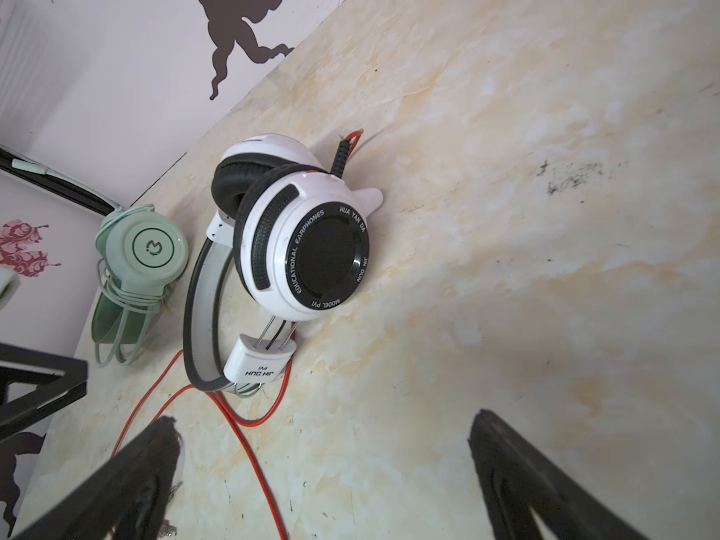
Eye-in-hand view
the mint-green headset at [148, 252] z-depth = 0.372 meters
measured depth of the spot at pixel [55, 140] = 0.584 meters
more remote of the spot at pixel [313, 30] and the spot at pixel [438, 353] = the spot at pixel [313, 30]
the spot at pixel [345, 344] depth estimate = 0.229 meters
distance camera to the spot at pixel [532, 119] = 0.210 meters
